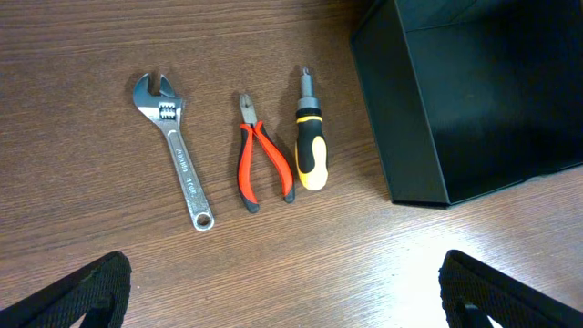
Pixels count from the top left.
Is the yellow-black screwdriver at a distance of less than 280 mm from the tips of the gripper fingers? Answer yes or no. Yes
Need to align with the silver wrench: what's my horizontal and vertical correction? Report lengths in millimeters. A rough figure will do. 116 mm left, then 2 mm up
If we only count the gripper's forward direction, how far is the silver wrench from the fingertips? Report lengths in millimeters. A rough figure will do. 185 mm
